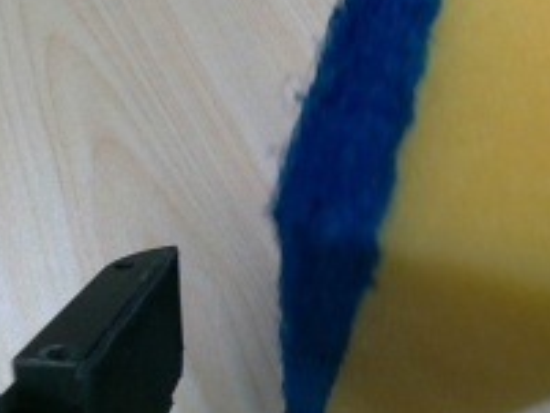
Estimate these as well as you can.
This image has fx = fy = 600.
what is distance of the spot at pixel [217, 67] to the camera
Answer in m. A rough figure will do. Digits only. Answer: 0.19
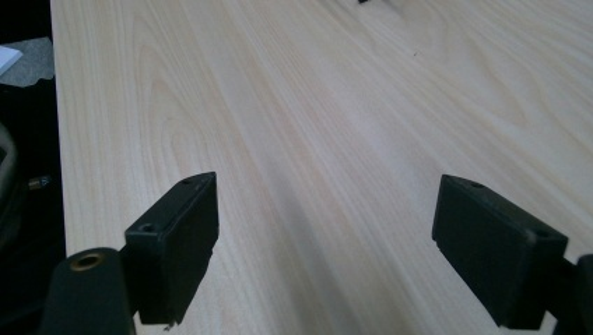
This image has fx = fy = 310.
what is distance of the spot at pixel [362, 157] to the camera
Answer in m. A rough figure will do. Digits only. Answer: 0.16
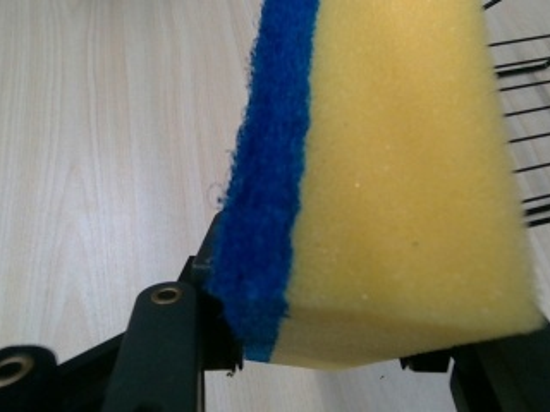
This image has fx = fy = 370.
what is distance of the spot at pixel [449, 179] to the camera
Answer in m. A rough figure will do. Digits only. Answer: 0.05
